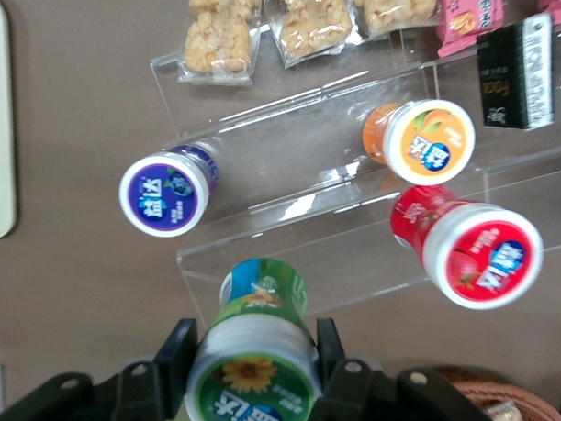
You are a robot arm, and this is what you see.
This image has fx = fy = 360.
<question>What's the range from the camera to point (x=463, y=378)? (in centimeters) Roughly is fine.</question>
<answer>46 cm</answer>
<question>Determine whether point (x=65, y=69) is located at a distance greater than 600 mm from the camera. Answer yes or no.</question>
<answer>No</answer>
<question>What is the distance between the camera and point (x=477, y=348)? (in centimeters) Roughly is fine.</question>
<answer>47 cm</answer>
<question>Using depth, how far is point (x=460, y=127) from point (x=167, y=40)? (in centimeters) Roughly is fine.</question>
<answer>30 cm</answer>
